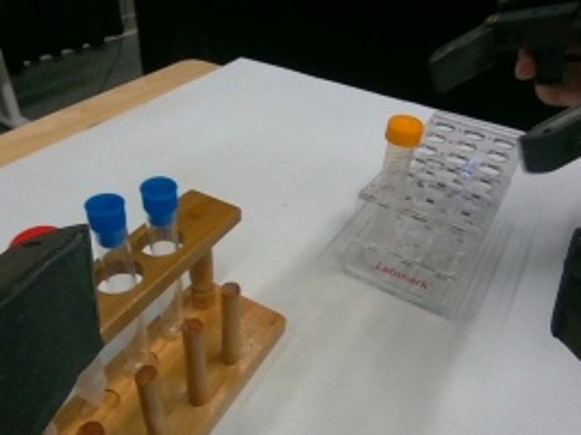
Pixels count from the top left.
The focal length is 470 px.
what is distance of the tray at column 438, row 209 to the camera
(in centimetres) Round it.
30 cm or so.
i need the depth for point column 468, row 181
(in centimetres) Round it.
Close to 33 cm.
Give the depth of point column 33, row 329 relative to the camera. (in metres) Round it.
The depth is 0.07 m.
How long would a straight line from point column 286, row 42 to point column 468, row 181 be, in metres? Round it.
Around 1.03 m.
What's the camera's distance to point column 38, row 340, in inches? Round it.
Point column 38, row 340 sits about 3 in away.
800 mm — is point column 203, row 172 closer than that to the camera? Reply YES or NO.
YES
